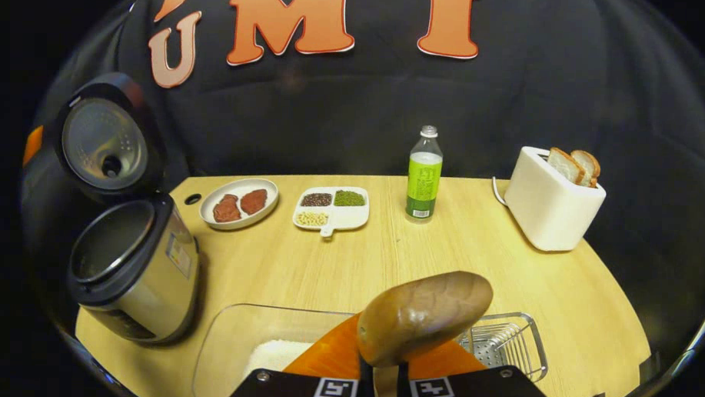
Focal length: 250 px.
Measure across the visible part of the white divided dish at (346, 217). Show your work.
Physical size: about 16.7 cm
Opposite edges: (294, 211), (368, 211)
Size in pixels = 368 - 294 = 74 px
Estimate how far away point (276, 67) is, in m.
0.517
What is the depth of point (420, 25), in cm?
46.7
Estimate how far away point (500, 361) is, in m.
0.217
